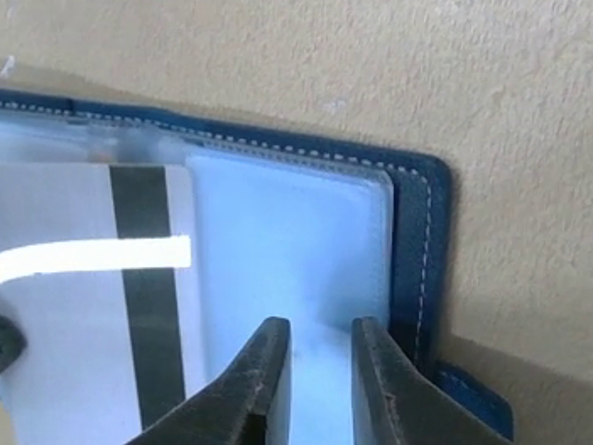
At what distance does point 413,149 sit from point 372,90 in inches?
0.54

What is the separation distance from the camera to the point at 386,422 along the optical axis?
0.089 metres

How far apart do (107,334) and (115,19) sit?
7.7cm

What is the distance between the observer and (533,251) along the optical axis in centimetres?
13.1

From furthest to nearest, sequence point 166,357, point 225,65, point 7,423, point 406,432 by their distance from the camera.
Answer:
point 7,423 > point 166,357 > point 225,65 > point 406,432

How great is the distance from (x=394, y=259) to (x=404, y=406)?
0.176ft

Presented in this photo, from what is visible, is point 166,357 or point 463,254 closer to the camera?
point 463,254

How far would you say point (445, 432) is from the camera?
85 millimetres

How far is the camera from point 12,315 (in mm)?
198

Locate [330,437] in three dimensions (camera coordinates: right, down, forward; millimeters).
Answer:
(8, 50, 170)

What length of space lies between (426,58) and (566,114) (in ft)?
0.089

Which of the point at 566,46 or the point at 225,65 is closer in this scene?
the point at 566,46

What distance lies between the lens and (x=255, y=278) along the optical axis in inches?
6.47

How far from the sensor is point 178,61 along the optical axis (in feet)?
0.555

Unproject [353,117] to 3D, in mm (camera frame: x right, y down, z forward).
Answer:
(12, -21, 146)

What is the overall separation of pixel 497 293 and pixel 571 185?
2.6 cm

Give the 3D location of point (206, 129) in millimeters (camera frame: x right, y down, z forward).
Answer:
(-20, -20, 166)

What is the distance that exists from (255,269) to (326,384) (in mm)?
31

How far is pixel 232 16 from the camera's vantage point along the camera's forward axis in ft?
0.513

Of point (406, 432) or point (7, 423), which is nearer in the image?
point (406, 432)

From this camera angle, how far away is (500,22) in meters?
0.123

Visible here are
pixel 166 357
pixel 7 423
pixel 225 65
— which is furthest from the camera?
pixel 7 423

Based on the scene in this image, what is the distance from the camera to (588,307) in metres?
0.128
